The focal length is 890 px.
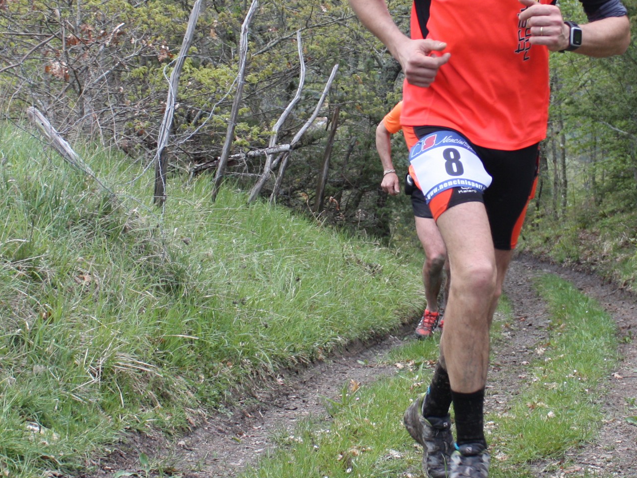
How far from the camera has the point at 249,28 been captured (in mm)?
13223

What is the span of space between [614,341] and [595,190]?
14848 mm

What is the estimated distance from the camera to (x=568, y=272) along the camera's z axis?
19.7m

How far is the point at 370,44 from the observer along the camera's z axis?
17109mm

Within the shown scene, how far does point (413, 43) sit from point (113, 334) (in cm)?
271

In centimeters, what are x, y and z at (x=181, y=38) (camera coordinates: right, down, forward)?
(-196, -290, 1272)

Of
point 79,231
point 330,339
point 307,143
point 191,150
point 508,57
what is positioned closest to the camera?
point 508,57

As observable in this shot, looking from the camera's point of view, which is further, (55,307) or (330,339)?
(330,339)

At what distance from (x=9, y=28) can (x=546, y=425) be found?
767 centimetres

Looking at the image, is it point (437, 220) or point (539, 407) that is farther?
point (539, 407)

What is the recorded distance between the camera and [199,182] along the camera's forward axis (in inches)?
383

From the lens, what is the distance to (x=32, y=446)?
4120 millimetres

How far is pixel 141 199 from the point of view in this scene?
724 cm

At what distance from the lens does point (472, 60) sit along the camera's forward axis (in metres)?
3.40

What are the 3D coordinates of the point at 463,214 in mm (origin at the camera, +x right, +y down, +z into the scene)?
(551, -97, 3337)

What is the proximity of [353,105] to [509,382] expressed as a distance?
40.1 feet

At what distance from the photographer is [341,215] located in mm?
17957

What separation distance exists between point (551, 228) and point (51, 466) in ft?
75.5

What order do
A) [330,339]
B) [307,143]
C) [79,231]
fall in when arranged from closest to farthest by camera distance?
[79,231]
[330,339]
[307,143]

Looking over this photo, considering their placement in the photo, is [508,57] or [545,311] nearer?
[508,57]

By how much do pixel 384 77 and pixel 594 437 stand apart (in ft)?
47.5

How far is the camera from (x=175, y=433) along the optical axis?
198 inches

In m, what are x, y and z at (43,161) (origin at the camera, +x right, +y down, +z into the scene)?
(-1.97, -0.57, 6.52)
